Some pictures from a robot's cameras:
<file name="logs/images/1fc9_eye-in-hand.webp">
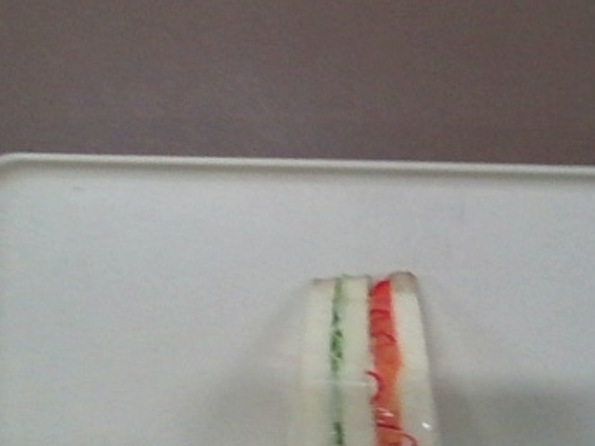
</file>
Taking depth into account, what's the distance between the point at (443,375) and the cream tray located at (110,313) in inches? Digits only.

6.2

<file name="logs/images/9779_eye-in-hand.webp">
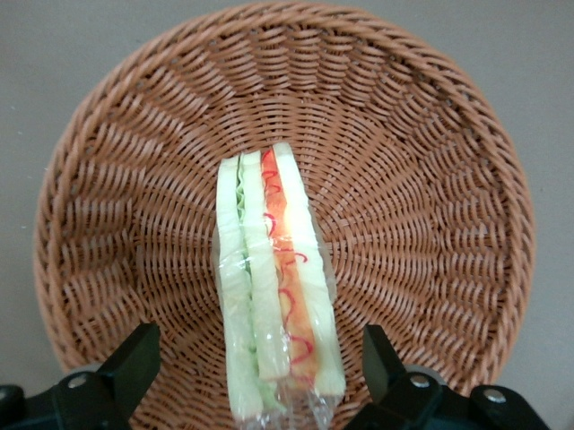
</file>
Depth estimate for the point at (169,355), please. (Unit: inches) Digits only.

9.4

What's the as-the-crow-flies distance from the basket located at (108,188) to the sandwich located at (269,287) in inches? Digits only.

5.1

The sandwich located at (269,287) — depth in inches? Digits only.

6.2

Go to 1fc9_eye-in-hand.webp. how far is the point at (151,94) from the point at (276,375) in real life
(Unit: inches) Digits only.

5.6

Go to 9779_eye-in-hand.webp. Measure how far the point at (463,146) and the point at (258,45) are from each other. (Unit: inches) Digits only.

5.6

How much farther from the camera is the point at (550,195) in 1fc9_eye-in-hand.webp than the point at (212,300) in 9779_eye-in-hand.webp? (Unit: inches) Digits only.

2.5

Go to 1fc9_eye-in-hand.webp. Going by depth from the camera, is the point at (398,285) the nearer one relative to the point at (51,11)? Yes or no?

Yes.

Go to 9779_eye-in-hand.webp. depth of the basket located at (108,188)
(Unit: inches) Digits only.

8.5

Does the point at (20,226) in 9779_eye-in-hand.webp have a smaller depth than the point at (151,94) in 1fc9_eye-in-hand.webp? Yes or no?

Yes.

